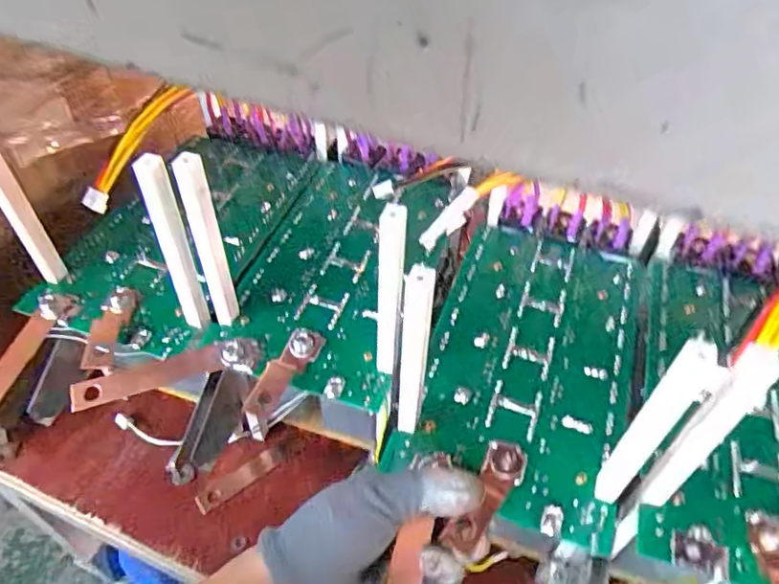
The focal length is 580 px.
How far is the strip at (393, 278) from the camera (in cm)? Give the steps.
Opposite edges: (394, 203), (384, 374)
Physical span ≈ 9.8 cm
Apparent span = √((394 − 384)² + (374 − 203)²) = 171 px
Distance = focal length × physical span ÷ apparent span = 580 × 9.8 ÷ 171 = 33.2 cm
